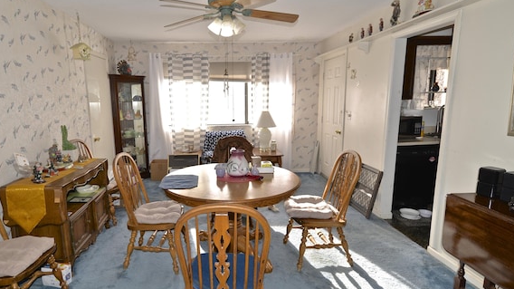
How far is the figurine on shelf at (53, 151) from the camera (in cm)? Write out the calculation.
Opposite edges: (53, 138), (53, 161)
Physical span: about 21.0 cm
Span in pixels = 161 - 138 = 23 px
Focal length: about 300 px
Depth = focal length * physical span / span in pixels = 300 * 21.0 / 23 = 273.9 cm
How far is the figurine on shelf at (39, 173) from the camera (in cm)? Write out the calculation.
Opposite edges: (38, 162), (38, 183)
Physical span: about 16.5 cm
Span in pixels = 183 - 162 = 21 px
Depth = focal length * physical span / span in pixels = 300 * 16.5 / 21 = 235.7 cm
